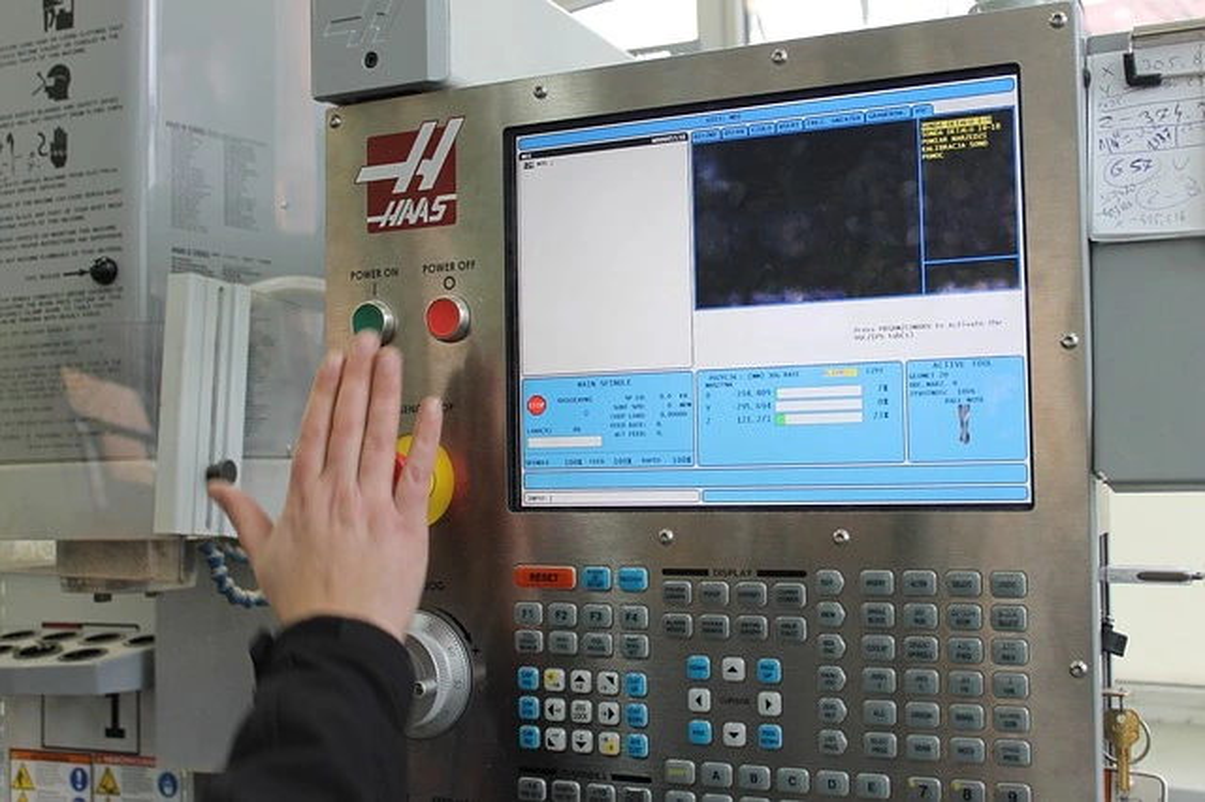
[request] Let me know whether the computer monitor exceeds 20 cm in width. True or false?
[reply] true
